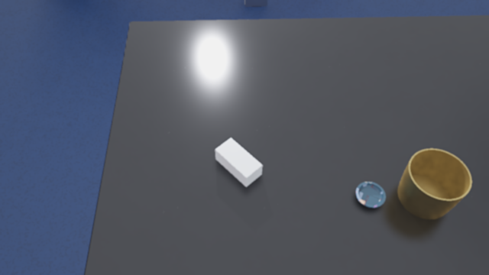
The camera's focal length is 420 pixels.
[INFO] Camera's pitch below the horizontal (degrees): 53 deg
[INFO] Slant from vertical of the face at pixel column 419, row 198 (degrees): 2 deg
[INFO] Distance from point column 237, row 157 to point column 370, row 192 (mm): 244 mm
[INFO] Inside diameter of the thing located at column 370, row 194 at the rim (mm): 43 mm
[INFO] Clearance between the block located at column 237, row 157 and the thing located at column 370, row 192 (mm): 169 mm
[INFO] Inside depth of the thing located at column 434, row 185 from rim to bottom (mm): 73 mm
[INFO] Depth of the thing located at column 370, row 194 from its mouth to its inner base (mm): 8 mm
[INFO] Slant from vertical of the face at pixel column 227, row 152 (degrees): 90 deg
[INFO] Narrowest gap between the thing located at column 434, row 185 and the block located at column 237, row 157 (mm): 240 mm
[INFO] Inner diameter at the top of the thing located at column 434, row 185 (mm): 95 mm
